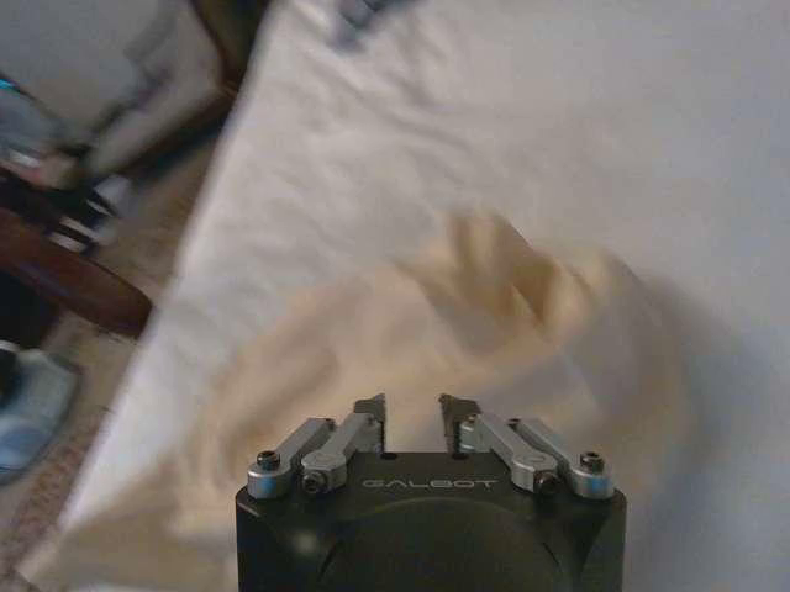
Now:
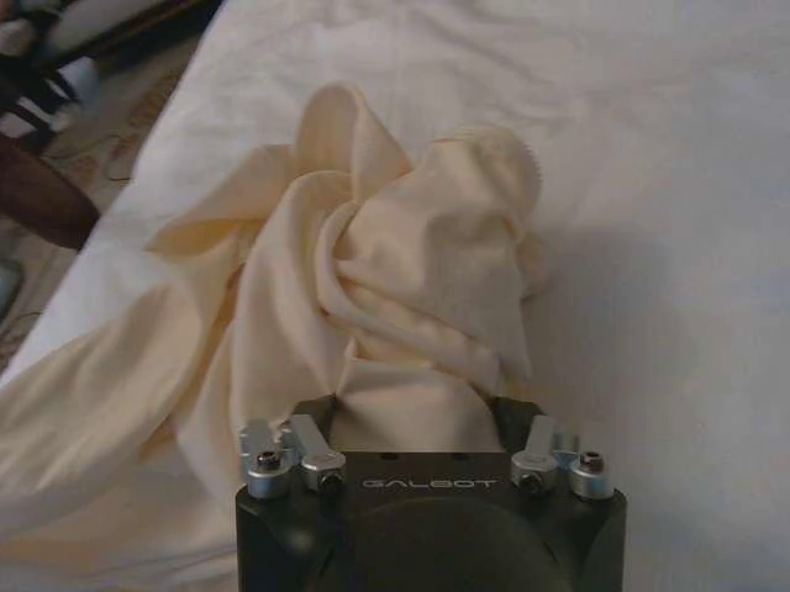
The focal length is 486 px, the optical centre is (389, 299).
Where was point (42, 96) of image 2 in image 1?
[82, 214]
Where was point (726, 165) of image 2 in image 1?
[600, 198]
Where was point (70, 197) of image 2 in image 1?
[131, 296]
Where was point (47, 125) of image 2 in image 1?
[88, 238]
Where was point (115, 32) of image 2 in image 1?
[143, 151]
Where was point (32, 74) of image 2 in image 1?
[75, 198]
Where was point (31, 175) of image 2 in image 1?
[100, 283]
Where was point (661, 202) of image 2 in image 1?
[560, 231]
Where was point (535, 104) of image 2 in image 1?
[473, 171]
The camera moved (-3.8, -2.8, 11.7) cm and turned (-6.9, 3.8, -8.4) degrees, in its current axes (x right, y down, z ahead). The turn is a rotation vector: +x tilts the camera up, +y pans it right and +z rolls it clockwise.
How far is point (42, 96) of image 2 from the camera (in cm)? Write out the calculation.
In image 1: (82, 214)
Lens distortion: small
Without the rotation = (82, 214) rotated by (6.9, -3.8, 8.4) degrees = (45, 96)
Shift in x = 45 - 42 = 3 px, too small to triangulate
Estimated depth: about 280.2 cm
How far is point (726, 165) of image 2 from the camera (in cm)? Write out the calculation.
In image 1: (600, 198)
Lens distortion: small
Without the rotation = (600, 198) rotated by (6.9, -3.8, 8.4) degrees = (585, 169)
Shift in x = 585 - 726 = -141 px
Pixels from centre = 585 - 389 = 196 px
Depth = (focal length * move right - pixels from centre * move ahead) / shift = (486 * (-3.8) - 196 * 11.7) / (-141) = (-1846.8 - 2293.2) / (-141) = -4140 / (-141) = 29.4 cm
